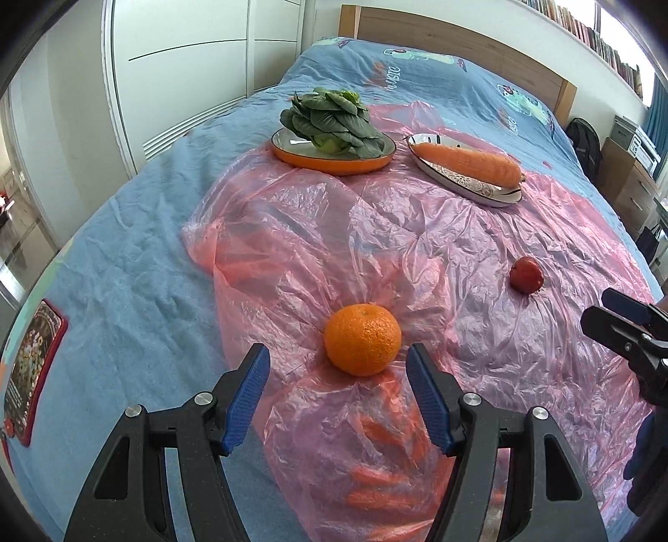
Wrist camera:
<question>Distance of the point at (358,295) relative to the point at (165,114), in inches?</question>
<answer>34.9 inches</answer>
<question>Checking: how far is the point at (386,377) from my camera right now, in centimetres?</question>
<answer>14.0 centimetres</answer>
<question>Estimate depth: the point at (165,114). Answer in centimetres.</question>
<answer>56.2 centimetres</answer>
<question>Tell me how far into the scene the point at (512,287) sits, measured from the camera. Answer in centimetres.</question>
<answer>19.1 centimetres</answer>
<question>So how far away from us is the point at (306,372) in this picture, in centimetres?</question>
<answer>13.3 centimetres</answer>
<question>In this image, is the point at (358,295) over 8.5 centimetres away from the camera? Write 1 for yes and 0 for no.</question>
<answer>1</answer>
